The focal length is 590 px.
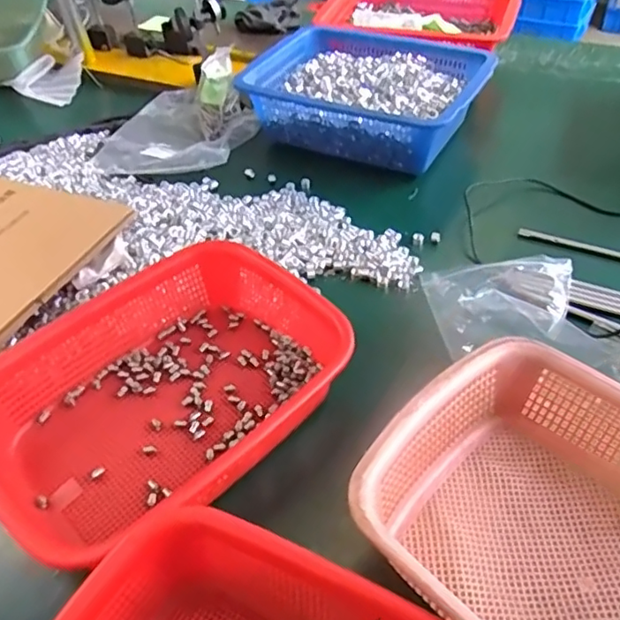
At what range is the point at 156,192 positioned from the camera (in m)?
0.756

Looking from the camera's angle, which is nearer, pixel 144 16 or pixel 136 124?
pixel 136 124

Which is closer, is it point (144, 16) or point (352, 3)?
point (352, 3)

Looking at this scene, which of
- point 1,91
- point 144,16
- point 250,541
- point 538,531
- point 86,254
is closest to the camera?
point 250,541

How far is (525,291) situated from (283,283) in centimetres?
23.7

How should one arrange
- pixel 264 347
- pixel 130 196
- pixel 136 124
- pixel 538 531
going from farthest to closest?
pixel 136 124
pixel 130 196
pixel 264 347
pixel 538 531

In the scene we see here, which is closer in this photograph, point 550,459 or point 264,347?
point 550,459

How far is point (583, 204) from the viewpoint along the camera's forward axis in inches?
28.31

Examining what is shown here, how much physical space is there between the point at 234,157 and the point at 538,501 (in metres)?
0.601

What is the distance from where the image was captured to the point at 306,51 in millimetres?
905

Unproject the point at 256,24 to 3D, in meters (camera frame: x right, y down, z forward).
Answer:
(-0.099, -0.531, 1.091)

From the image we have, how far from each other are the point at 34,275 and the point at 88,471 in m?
0.214

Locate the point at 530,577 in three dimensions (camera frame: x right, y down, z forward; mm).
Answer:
(156, 189, 416)

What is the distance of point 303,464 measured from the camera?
0.500 metres

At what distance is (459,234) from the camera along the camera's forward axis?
677mm

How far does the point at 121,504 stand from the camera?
458mm

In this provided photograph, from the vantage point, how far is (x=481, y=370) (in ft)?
1.469

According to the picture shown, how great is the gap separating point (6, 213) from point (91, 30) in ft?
1.772

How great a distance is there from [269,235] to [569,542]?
425 mm

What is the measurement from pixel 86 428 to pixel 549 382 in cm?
39.5

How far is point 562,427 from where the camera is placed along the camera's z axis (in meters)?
0.482

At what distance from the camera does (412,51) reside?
86.1 cm

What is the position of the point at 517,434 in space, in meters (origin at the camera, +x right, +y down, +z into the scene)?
(0.171, 0.102, 0.483)
